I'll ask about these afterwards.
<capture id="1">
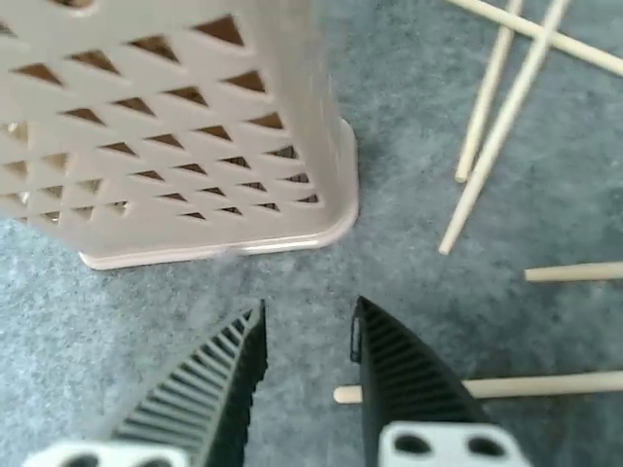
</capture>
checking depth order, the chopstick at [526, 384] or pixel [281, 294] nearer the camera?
chopstick at [526, 384]

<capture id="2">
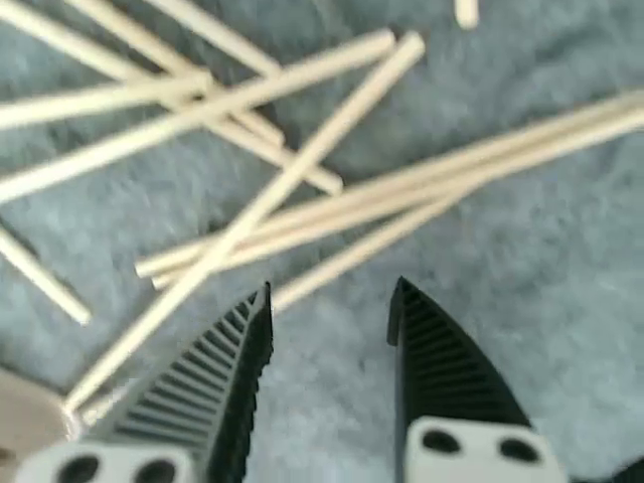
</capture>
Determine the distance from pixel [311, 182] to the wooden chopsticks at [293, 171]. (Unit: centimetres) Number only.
0.8

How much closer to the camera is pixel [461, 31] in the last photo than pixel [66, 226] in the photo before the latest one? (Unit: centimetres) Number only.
3.6

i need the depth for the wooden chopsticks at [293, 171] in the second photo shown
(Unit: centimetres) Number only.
16.2

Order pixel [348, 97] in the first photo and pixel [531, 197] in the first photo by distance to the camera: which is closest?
pixel [531, 197] in the first photo

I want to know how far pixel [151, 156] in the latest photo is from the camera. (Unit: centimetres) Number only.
15.9

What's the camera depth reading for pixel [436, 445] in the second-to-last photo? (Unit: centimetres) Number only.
7.2

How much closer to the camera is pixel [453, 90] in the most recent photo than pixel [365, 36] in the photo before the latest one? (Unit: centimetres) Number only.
8.6

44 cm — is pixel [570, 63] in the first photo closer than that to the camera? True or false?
true

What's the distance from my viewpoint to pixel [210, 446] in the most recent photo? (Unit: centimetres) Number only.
7.9

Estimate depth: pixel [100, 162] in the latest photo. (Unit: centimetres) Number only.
16.0

